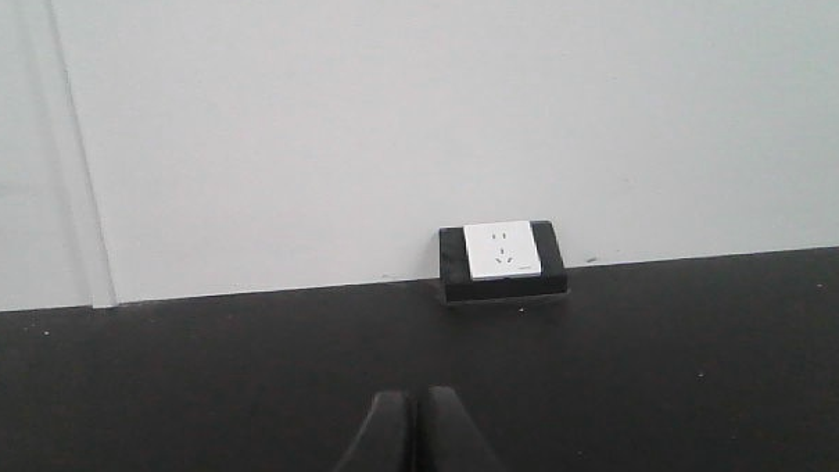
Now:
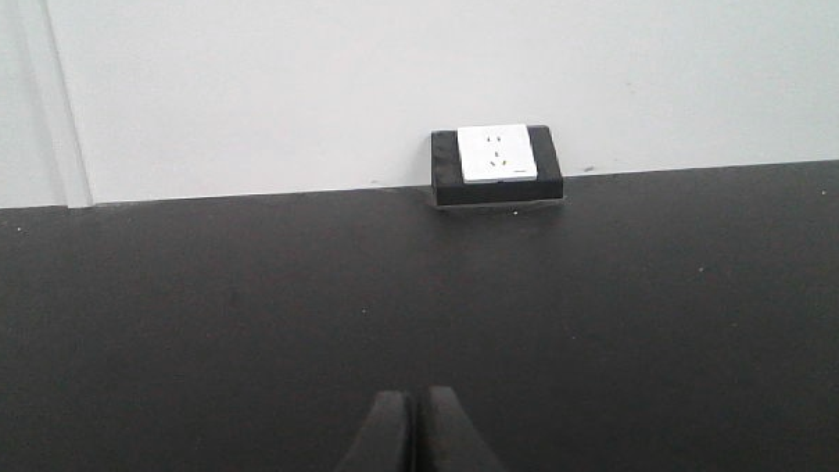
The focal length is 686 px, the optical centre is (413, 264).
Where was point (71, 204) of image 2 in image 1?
[96, 304]
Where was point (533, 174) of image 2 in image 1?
[537, 270]
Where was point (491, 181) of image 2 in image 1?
[498, 277]
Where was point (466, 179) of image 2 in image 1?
[474, 276]
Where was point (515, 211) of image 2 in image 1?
[521, 308]
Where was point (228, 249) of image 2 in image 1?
[246, 352]
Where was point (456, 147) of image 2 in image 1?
[464, 244]
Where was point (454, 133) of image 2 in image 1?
[461, 231]
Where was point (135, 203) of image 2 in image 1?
[156, 302]
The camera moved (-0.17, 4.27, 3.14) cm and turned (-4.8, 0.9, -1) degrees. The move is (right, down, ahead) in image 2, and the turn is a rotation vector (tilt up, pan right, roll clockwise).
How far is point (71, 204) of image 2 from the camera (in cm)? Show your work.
Match in image 1: (96, 304)
Lens distortion: small
Without the rotation = (96, 304) rotated by (4.8, -0.9, 1) degrees = (83, 241)
Shift in y = 241 − 204 = 37 px
Pixels from centre = 241 − 264 = -23 px
Depth = (focal length × move down − pixels from centre × move ahead) ÷ shift = (686 × 4.27 − (-23) × 3.14) ÷ 37 = (2929.22 − (-72.22)) ÷ 37 = 3001.44 ÷ 37 = 81.1 cm
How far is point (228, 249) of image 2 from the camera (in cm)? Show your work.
Match in image 1: (246, 352)
Lens distortion: small
Without the rotation = (246, 352) rotated by (4.8, -0.9, 1) degrees = (235, 291)
Shift in y = 291 − 249 = 42 px
Pixels from centre = 291 − 264 = 27 px
Depth = (focal length × move down − pixels from centre × move ahead) ÷ shift = (686 × 4.27 − 27 × 3.14) ÷ 42 = (2929.22 − 84.78) ÷ 42 = 2844.44 ÷ 42 = 67.7 cm
